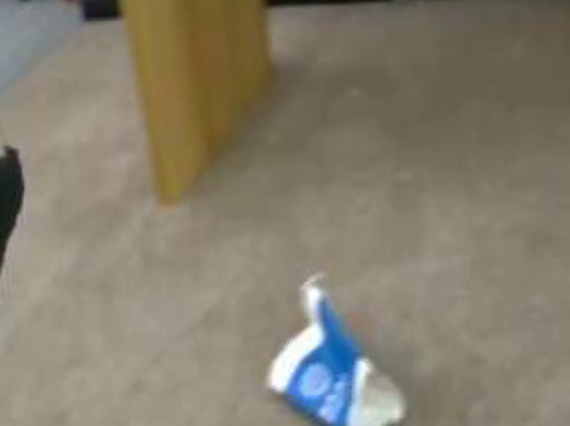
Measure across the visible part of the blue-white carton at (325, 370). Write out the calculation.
True size ≈ 7.6 cm
Endpoints: (285, 399), (359, 347)
Apparent size = √((359 - 285)² + (399 - 347)²) = 90 px
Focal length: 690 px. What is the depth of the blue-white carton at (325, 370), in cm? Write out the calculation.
Distance = focal length × true size / apparent size = 690 × 7.6 / 90 = 58.3 cm
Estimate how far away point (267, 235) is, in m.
0.840
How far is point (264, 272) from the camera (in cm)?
78.8
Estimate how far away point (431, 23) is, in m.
1.238
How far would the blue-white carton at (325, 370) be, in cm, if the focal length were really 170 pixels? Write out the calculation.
Distance = focal length × true size / apparent size = 170 × 7.6 / 90 = 14.4 cm
